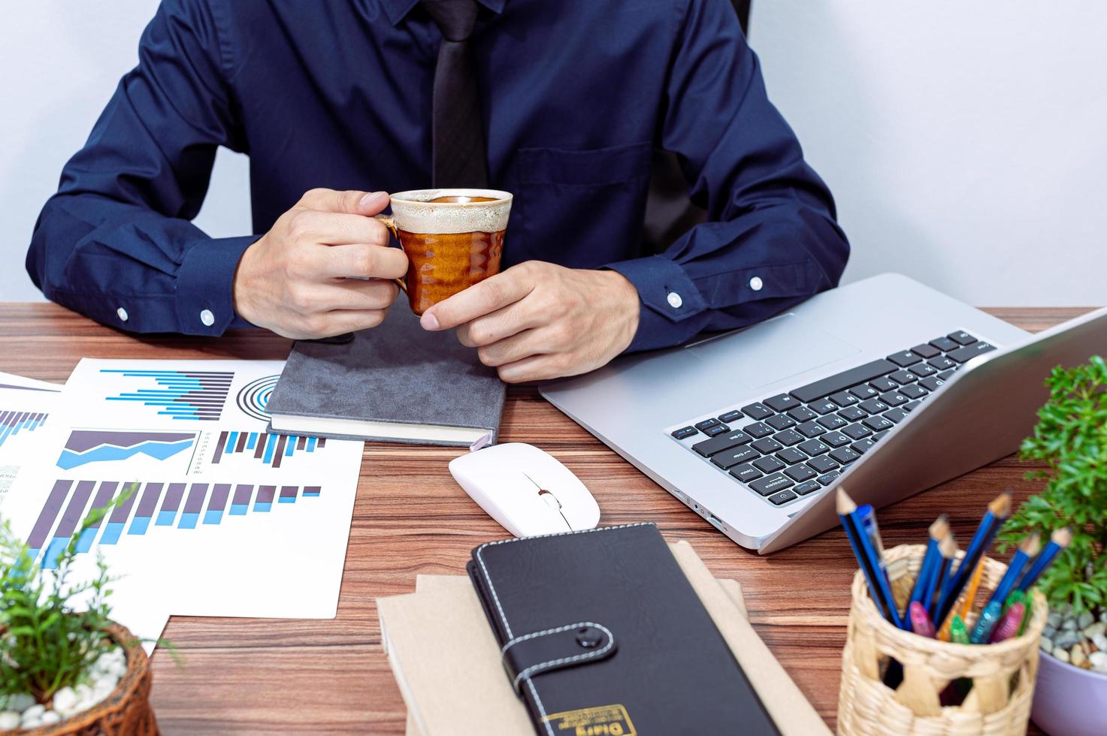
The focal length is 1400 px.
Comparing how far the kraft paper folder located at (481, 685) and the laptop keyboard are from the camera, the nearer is the kraft paper folder.
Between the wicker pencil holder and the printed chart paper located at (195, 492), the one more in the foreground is the wicker pencil holder.
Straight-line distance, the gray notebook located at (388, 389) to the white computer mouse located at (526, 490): 152 millimetres.
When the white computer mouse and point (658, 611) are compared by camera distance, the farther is the white computer mouse.
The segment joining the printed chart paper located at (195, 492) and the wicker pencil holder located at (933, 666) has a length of 428 millimetres.
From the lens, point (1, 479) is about 808 millimetres away.
